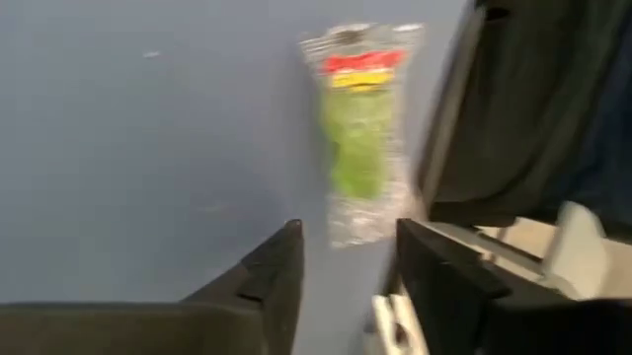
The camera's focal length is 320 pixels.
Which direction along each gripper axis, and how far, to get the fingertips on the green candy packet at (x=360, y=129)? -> 0.4 centimetres right, 3.5 centimetres up and 0.9 centimetres forward
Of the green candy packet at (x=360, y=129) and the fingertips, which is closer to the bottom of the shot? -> the fingertips
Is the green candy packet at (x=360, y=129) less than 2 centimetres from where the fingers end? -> no
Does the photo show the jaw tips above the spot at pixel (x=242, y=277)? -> yes
